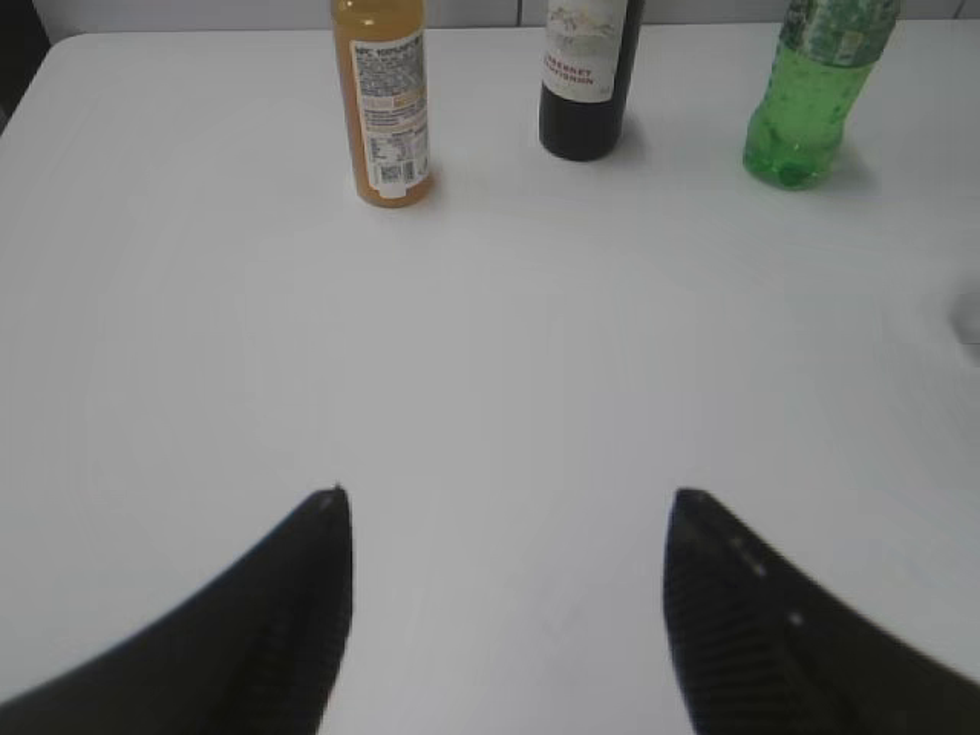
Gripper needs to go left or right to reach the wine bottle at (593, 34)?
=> Hmm, right.
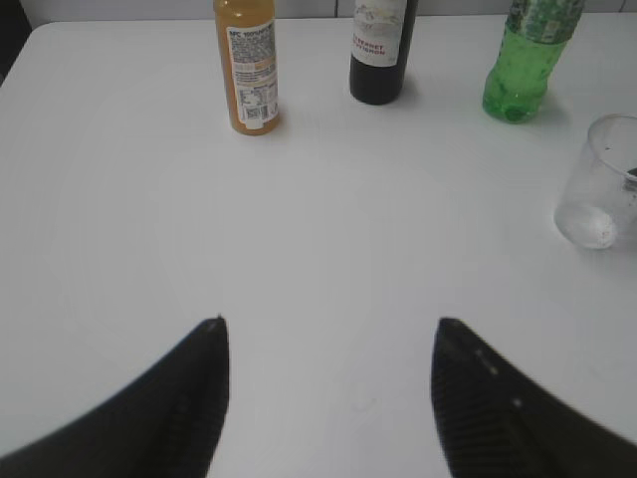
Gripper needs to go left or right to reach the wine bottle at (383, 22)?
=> Hmm, right.
